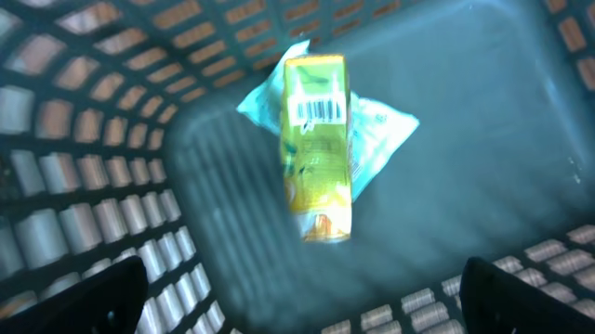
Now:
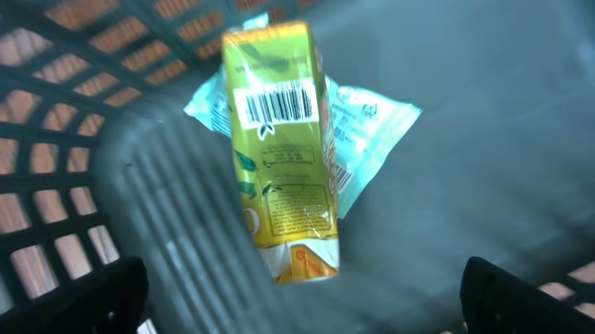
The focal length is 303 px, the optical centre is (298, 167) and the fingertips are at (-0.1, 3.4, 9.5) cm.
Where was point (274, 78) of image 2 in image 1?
[317, 90]
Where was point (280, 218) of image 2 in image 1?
[310, 191]
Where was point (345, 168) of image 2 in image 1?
[358, 162]
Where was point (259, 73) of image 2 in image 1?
[307, 86]
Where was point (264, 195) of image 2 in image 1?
[300, 174]
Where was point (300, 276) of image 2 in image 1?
[322, 235]
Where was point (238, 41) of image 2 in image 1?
[294, 63]
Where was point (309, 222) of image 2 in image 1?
[332, 195]
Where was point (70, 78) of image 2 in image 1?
[166, 80]
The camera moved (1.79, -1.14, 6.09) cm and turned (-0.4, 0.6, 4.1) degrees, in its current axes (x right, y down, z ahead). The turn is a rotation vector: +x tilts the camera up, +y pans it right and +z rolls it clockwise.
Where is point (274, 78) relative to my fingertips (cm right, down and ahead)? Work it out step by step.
In image 1: (317, 90)
Lens distortion: small
Without the rotation = (317, 90) rotated by (0.4, -0.6, -4.1) degrees = (308, 87)
Parallax in x = 308 - 274 = 34 px
Pixels from centre = 308 - 298 = 10 px
Depth = (focal length * move right - pixels from centre * move ahead) / parallax = (303 * 1.79 - 10 * 6.09) / 34 = (542.37 - 60.9) / 34 = 481.47 / 34 = 14.2 cm
Right of the camera = (x - centre x) * depth / focal length = (274 - 298) * 14.2 / 303 = -1.1 cm
Down from the camera = (y - centre y) * depth / focal length = (78 - 167) * 14.2 / 303 = -4.2 cm
From the fingertips = (right, down, depth) - fingertips = (-1.1, -4.2, 14.2) - (-0.1, 3.4, 9.5) = (-1.0, -7.6, 4.7) cm
Would the fingertips close on that exact spot? no
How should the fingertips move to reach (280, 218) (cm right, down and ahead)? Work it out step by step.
In image 1: (310, 191)
Lens distortion: small
Without the rotation = (310, 191) rotated by (0.4, -0.6, -4.1) degrees = (308, 188)
Parallax in y = 188 - 218 = -30 px
Pixels from centre = 188 - 167 = 21 px
Depth = (focal length * move down - pixels from centre * move ahead) / parallax = (303 * (-1.14) - 21 * 6.09) / (-30) = (-345.42 - 127.89) / (-30) = -473.31 / (-30) = 15.8 cm
Right of the camera = (x - centre x) * depth / focal length = (280 - 298) * 15.8 / 303 = -0.9 cm
Down from the camera = (y - centre y) * depth / focal length = (218 - 167) * 15.8 / 303 = 2.7 cm
From the fingertips = (right, down, depth) - fingertips = (-0.9, 2.7, 15.8) - (-0.1, 3.4, 9.5) = (-0.8, -0.7, 6.3) cm
Would the fingertips close on that exact spot? no
